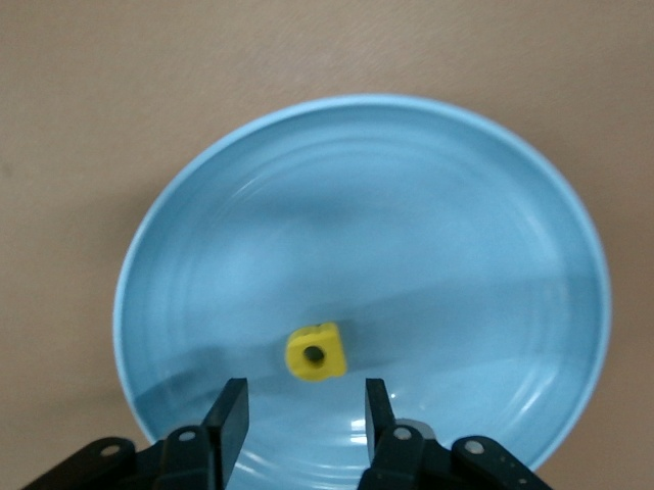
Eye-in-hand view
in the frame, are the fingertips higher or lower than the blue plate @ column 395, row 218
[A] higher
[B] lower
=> B
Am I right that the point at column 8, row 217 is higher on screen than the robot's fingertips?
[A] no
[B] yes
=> B
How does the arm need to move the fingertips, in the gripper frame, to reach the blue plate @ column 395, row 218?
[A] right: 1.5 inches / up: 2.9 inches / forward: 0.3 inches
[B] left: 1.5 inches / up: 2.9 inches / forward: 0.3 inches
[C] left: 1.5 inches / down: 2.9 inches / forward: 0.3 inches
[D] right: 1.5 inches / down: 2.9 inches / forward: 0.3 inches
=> A
